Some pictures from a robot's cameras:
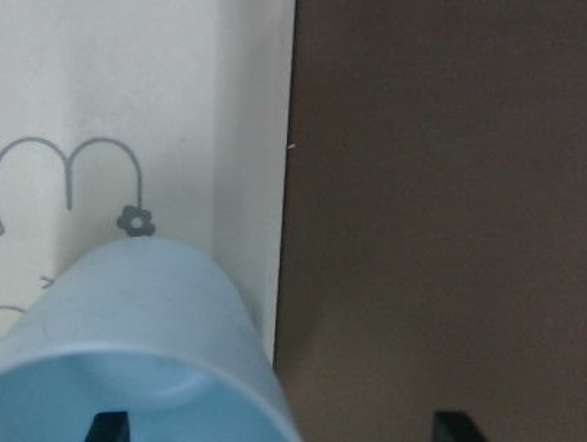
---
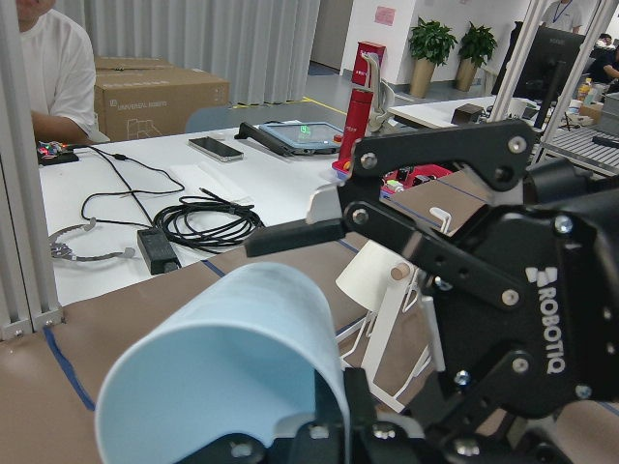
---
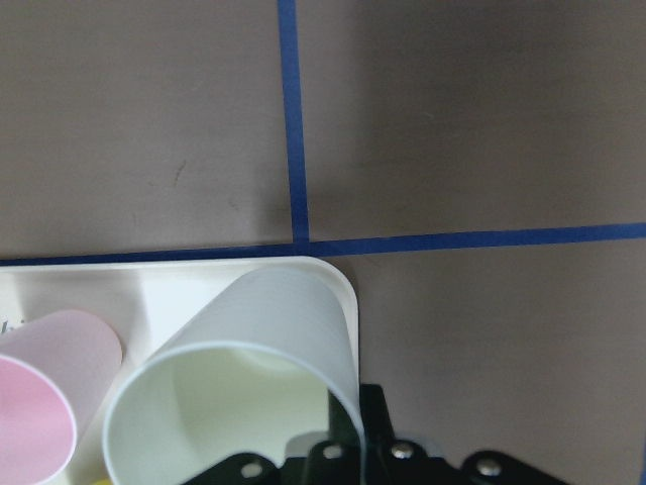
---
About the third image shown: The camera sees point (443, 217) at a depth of 28.7 cm.
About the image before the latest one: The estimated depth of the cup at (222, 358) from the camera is 19.0 cm.
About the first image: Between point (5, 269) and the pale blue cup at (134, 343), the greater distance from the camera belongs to point (5, 269).
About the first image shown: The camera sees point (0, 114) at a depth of 17.4 cm.
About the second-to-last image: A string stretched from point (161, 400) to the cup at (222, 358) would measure 3.6 cm.
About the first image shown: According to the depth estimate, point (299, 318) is 20.7 cm from the camera.
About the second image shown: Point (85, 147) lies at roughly 115.9 cm from the camera.
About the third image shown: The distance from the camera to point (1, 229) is 28.2 cm.
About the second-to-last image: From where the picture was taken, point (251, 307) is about 13.7 cm away.
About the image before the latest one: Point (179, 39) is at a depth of 354.5 cm.
